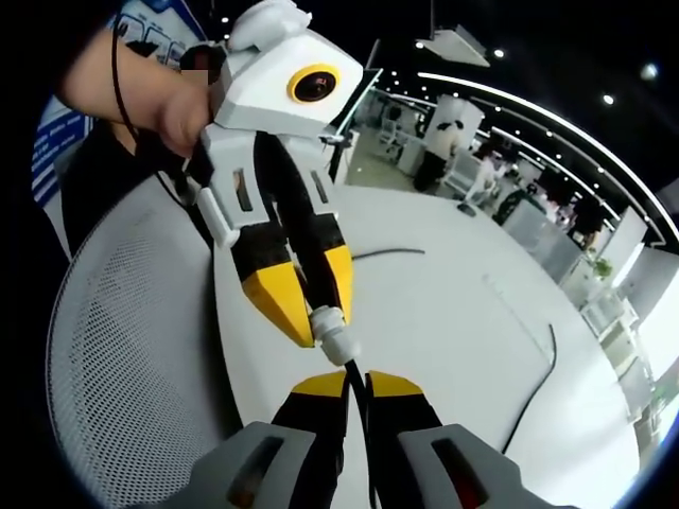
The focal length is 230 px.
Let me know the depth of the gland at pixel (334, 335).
That's 0.107 meters.
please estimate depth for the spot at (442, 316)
About 0.365 meters.
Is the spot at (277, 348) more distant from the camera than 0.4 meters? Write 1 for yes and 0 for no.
0
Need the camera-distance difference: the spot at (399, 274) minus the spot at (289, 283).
The spot at (399, 274) is 0.317 meters farther back.
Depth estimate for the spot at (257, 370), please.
Depth: 0.215 meters.
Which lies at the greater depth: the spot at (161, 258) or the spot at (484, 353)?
I think the spot at (484, 353).
